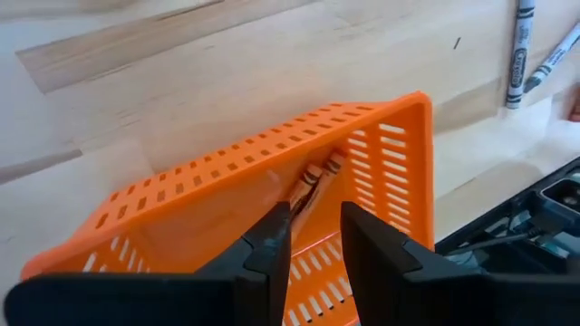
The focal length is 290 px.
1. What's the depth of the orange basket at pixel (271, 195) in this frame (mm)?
~176mm
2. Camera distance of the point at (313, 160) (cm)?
~17.7cm
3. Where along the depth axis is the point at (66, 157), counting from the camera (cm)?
~12.8cm
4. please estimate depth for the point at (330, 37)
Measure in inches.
~6.1in
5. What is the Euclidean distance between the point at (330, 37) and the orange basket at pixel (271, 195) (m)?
~0.094m
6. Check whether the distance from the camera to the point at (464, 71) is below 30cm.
yes
